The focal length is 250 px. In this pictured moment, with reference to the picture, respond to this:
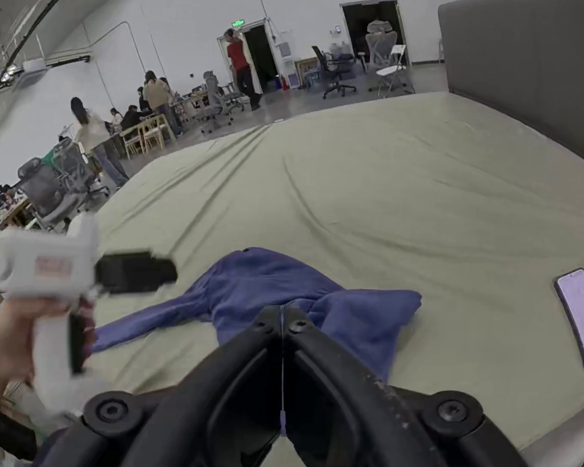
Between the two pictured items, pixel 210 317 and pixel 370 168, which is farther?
pixel 370 168

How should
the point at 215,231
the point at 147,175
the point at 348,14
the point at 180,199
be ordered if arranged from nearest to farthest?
1. the point at 215,231
2. the point at 180,199
3. the point at 147,175
4. the point at 348,14

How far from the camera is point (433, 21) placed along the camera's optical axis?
4.13 meters

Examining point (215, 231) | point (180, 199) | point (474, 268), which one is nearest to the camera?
point (474, 268)

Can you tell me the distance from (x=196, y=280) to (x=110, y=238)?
535mm

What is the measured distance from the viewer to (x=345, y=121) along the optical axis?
3.245 ft

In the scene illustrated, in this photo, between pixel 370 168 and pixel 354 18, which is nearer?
pixel 370 168

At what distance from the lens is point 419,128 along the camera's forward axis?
2.438 feet

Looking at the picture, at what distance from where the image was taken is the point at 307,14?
4.59 metres

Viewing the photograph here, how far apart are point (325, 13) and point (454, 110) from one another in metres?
6.33

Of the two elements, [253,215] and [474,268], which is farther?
[253,215]

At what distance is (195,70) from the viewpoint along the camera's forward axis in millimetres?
5809

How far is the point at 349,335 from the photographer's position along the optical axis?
276mm

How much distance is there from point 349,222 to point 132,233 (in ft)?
2.22

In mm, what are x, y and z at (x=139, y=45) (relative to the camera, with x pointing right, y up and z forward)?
(-4860, 5766, 5113)

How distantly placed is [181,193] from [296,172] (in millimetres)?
436

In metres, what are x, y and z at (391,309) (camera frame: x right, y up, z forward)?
(0.124, -0.097, 0.284)

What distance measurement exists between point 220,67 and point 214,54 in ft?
1.54

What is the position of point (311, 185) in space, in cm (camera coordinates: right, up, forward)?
(5.2, 12.4, 62.8)

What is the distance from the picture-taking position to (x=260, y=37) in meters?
5.08

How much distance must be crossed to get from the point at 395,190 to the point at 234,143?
87.1 cm

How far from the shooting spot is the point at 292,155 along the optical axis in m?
0.81

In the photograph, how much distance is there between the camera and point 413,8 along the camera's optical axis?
399.4 cm
